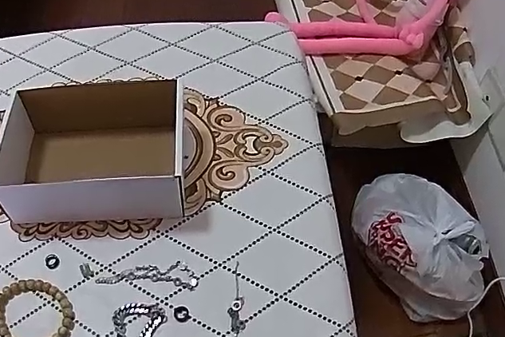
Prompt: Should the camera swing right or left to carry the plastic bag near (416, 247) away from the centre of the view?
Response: Left

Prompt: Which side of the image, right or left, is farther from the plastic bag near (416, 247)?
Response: Left

